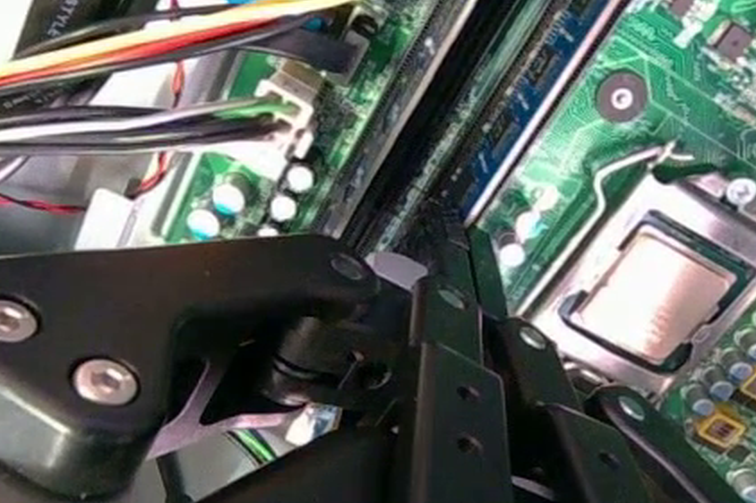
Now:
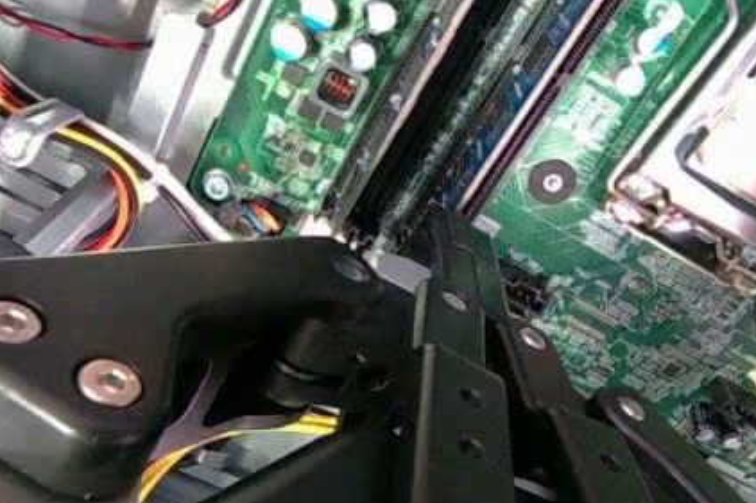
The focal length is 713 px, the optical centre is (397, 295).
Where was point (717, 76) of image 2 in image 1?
[590, 249]
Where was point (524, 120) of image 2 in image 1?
hidden
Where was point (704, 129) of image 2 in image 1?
[583, 292]
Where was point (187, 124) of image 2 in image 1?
hidden
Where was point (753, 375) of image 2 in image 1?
hidden
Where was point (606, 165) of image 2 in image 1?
hidden
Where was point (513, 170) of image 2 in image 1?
hidden
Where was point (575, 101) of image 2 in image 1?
hidden
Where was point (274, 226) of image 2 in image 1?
hidden
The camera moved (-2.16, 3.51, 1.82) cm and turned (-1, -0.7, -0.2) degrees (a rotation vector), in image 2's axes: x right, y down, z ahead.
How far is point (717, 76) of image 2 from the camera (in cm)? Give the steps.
Same point in image 1: (590, 249)
Lens distortion: small
With the camera's turn undone = (590, 249) rotated by (1, 0.7, 0.2) degrees = (600, 237)
Shift in y = 237 − 76 = 161 px
Pixels from centre = 237 − 295 = -58 px
Depth = (focal length × move down − pixels from centre × move ahead) / shift = (713 × 3.51 − (-58) × 1.82) / 161 = (2502.63 − (-105.56)) / 161 = 2608.19 / 161 = 16.2 cm
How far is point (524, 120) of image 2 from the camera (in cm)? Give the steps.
Same point in image 1: hidden, so can't triangulate
Estimated depth ≈ 17.1 cm
